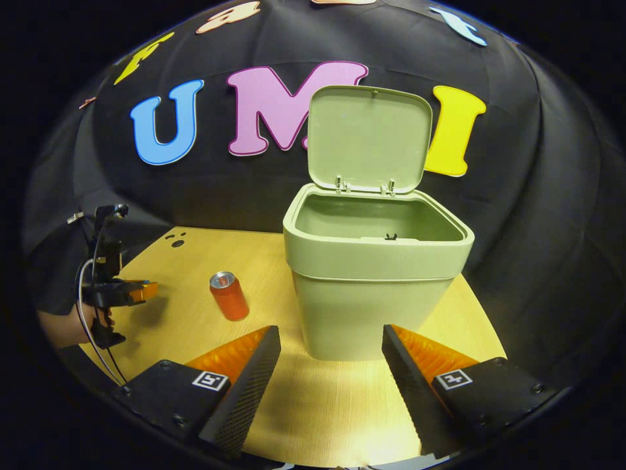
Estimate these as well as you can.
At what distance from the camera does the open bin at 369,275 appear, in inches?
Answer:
roughly 7.2 inches
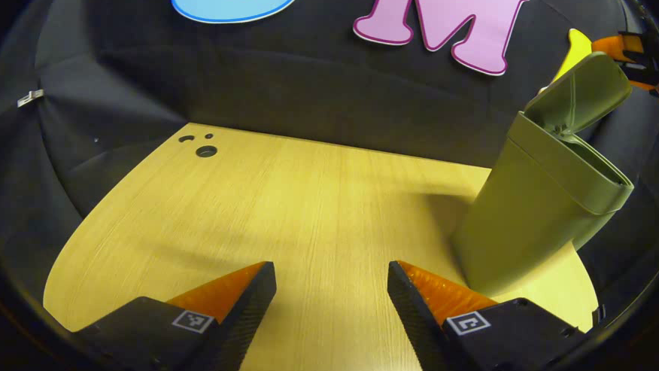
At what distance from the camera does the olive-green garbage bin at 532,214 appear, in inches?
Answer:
roughly 8.6 inches
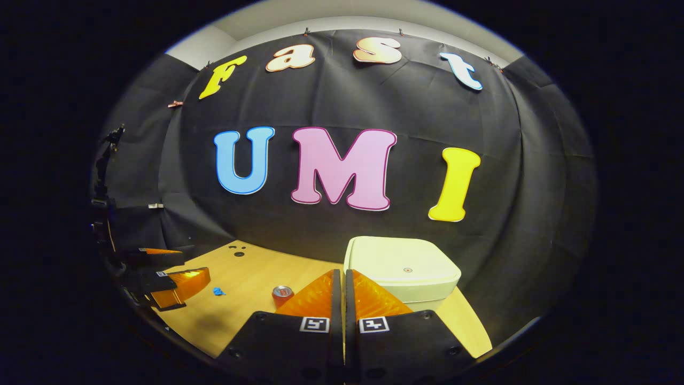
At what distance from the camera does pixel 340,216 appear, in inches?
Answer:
roughly 24.4 inches
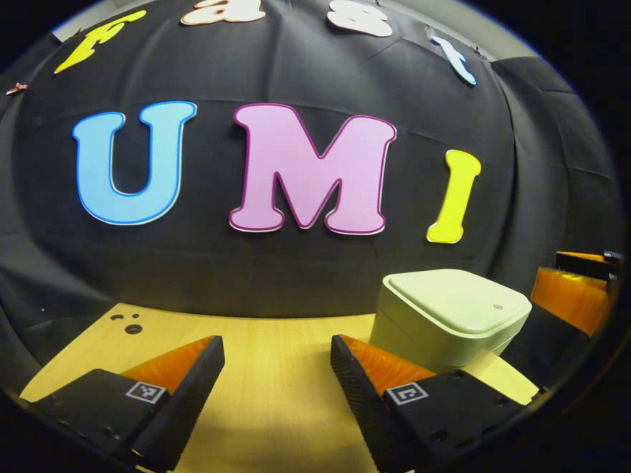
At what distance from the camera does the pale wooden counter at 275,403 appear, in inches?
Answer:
roughly 12.7 inches
